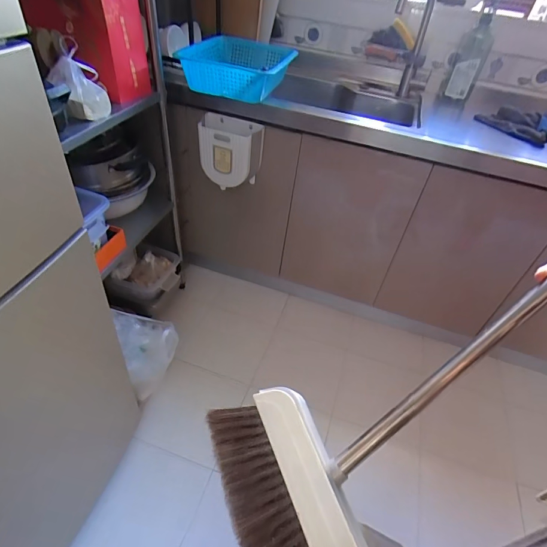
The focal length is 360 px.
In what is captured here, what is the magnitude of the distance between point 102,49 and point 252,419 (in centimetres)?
89.6

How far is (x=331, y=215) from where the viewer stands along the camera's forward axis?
7.493 feet

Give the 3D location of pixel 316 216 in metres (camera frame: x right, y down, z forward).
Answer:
(0.269, -0.359, 2.257)

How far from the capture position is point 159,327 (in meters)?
1.088

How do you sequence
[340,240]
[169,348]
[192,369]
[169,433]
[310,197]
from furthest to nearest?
[340,240] → [310,197] → [192,369] → [169,433] → [169,348]

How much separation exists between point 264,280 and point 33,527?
109.1 cm

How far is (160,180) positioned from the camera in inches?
48.39

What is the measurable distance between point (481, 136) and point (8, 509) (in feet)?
5.177

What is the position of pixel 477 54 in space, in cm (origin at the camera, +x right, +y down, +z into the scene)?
(68.3, -73.3, 120.5)

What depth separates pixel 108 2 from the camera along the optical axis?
0.795m

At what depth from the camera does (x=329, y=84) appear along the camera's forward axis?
4.334 ft

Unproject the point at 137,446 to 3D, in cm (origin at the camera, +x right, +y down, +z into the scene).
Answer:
(-40.2, 51.2, 106.7)

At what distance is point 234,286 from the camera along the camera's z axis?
1583mm

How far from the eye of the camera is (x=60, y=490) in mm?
918

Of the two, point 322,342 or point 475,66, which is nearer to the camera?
point 475,66

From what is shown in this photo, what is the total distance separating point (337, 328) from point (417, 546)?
77.8 centimetres

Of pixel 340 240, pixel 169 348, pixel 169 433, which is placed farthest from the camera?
pixel 340 240

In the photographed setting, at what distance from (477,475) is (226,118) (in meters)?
1.346

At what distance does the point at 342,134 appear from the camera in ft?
3.387

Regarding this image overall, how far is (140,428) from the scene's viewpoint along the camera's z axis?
1.087m

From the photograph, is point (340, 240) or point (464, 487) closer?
point (464, 487)

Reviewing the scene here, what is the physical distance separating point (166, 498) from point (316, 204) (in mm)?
1682

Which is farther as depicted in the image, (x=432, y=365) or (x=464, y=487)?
(x=432, y=365)
